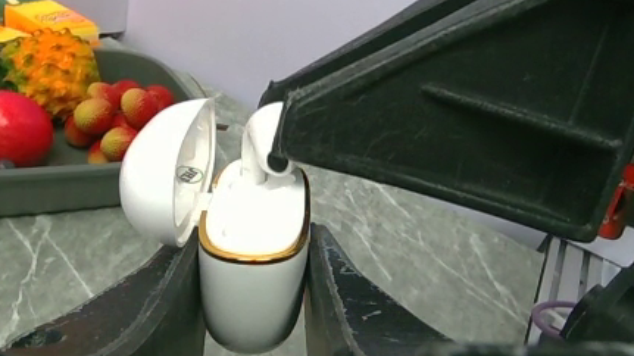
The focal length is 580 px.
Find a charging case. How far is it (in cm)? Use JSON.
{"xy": [250, 218], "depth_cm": 11.9}
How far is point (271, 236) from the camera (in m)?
0.115
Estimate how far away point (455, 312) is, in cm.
56.5
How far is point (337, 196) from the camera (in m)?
0.687
